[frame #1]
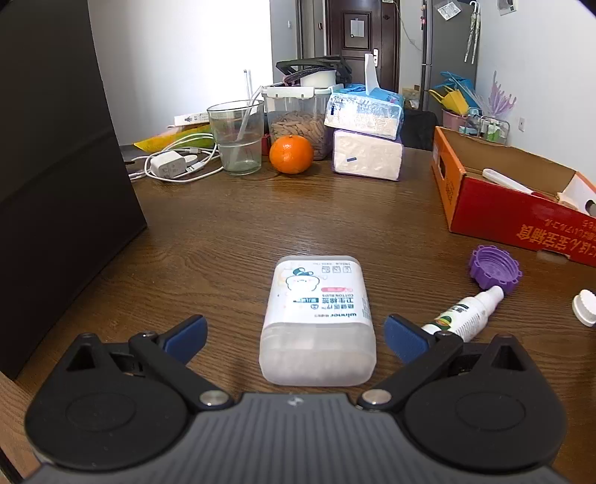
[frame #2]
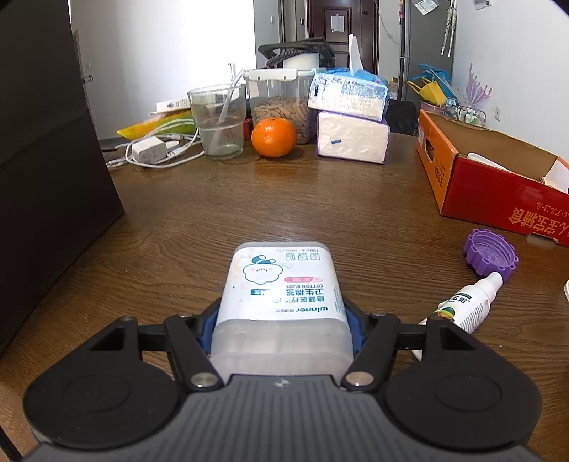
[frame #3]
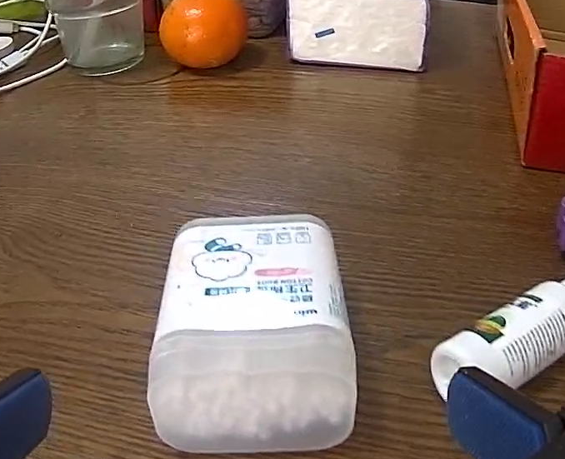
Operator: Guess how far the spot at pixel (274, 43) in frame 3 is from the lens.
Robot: Somewhere near 0.467 m.
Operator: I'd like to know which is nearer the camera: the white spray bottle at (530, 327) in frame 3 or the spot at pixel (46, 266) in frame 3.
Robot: The white spray bottle at (530, 327) in frame 3 sits closer.
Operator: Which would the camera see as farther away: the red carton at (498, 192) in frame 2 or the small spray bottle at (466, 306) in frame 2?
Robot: The red carton sits farther back.
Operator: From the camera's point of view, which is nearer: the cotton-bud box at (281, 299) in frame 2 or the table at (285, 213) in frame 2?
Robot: That's the cotton-bud box.
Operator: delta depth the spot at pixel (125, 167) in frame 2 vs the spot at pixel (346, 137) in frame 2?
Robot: 0.058 m more distance.
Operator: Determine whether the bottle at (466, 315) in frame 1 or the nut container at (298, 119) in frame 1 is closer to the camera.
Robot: The bottle is closest.
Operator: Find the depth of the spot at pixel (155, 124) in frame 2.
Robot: That's 0.442 m.
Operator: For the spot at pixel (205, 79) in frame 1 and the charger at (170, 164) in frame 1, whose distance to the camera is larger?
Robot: The spot at pixel (205, 79) in frame 1.
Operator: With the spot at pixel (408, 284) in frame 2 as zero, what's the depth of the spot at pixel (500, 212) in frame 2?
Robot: It's 0.032 m farther away.
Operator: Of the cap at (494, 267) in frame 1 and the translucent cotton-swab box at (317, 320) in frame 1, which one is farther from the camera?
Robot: Looks like the cap.
